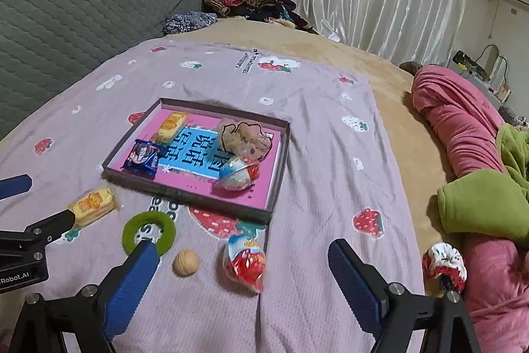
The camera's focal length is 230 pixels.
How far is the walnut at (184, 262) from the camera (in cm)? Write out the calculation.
True span ≈ 3.2 cm
Edge pixels: (176, 254), (195, 273)
Span in pixels = √((195 − 176)² + (273 − 254)²) = 27 px
Distance = focal length × true span / span in pixels = 230 × 3.2 / 27 = 27.3 cm
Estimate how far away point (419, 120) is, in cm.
63.9
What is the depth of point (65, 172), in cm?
34.4
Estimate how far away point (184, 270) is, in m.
0.252
